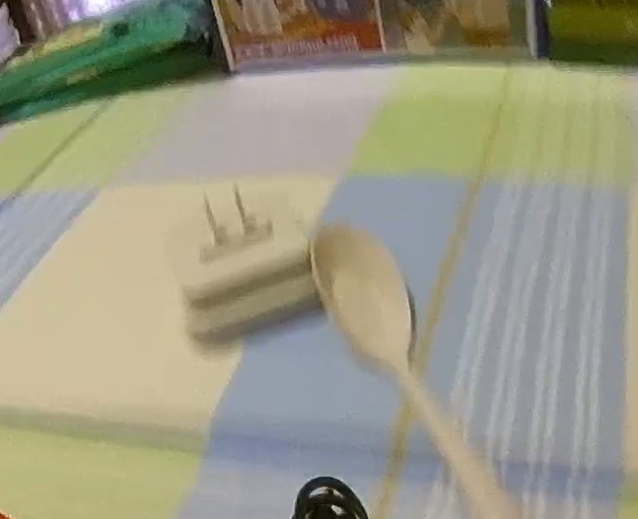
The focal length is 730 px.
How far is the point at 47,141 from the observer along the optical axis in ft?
1.677

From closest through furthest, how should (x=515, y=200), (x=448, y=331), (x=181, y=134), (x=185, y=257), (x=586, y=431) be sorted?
(x=586, y=431)
(x=448, y=331)
(x=185, y=257)
(x=515, y=200)
(x=181, y=134)

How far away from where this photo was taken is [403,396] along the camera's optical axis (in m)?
0.259

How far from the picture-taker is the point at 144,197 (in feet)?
1.350

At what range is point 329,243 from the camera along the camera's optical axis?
0.978 ft

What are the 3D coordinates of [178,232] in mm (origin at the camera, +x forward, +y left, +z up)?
(320, 60, 13)

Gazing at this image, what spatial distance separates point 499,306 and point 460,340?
2.4 centimetres

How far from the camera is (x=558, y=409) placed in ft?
0.790

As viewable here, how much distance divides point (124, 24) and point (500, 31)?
0.267 m

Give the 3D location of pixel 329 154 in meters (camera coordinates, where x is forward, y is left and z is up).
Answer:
(0.408, -0.006, 0.059)

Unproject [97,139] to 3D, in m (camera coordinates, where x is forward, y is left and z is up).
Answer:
(0.492, 0.150, 0.087)

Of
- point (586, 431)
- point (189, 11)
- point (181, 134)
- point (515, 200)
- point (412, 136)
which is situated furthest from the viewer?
point (189, 11)

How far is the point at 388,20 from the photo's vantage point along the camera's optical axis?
0.478 meters

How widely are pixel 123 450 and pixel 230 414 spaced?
4.3 centimetres

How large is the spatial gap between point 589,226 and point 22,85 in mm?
438

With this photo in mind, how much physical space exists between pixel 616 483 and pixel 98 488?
181 millimetres

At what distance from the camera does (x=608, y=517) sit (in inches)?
8.02

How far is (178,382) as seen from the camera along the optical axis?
11.27 inches

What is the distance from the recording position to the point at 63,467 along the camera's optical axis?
0.861 ft

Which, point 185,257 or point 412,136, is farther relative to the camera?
point 412,136

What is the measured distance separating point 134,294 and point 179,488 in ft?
0.395

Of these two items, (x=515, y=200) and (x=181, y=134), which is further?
(x=181, y=134)

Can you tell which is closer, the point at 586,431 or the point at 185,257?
the point at 586,431
